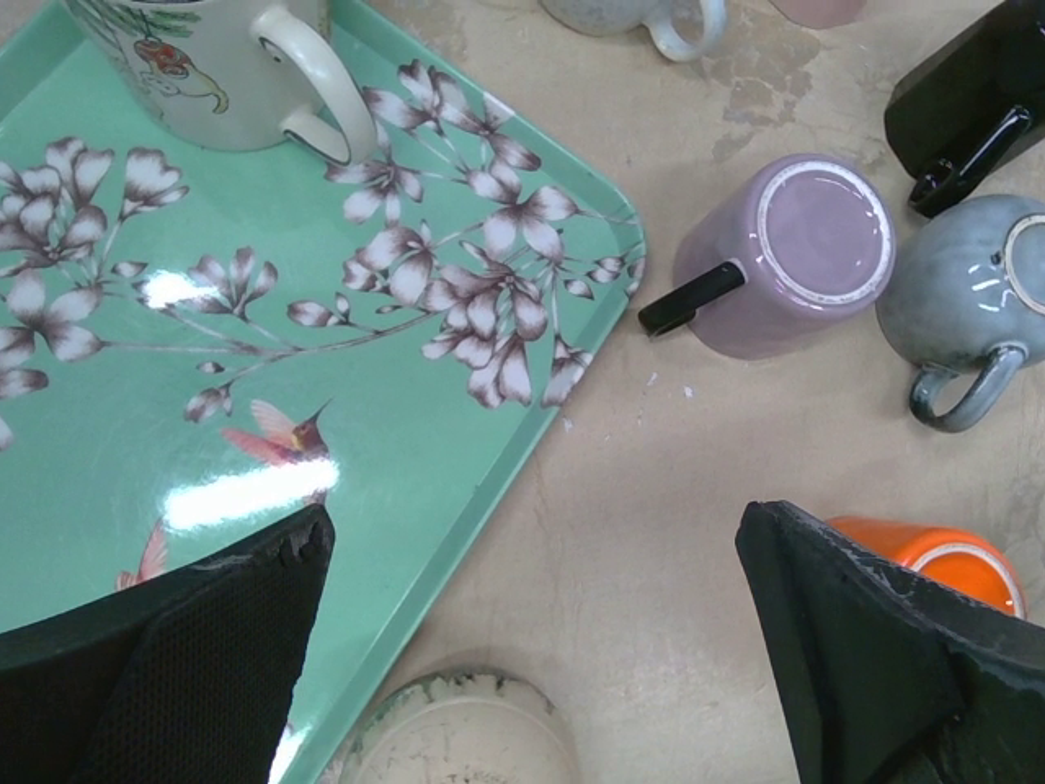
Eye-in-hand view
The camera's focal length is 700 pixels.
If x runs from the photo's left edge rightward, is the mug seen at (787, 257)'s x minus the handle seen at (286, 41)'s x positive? yes
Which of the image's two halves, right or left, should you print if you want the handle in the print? left
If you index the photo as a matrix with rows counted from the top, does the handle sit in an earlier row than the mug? yes
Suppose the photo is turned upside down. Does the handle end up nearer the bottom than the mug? yes
